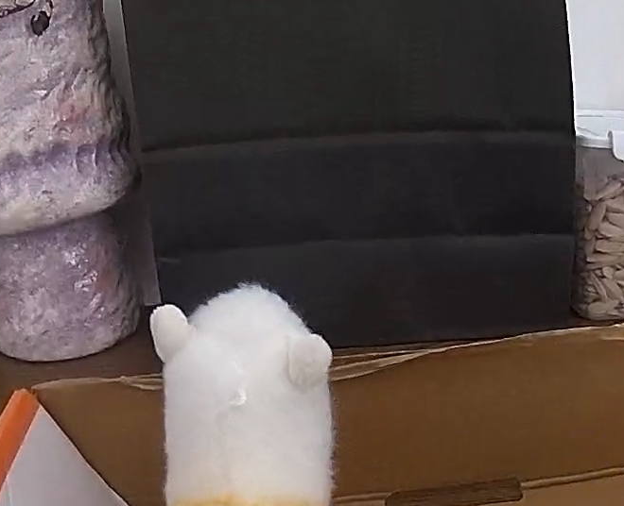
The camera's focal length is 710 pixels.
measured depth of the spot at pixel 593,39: 48.8 centimeters
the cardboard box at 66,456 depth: 23.6 centimeters
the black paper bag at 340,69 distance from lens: 38.7 centimeters
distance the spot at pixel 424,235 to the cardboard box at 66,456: 24.8 centimeters
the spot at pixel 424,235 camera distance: 41.1 centimeters
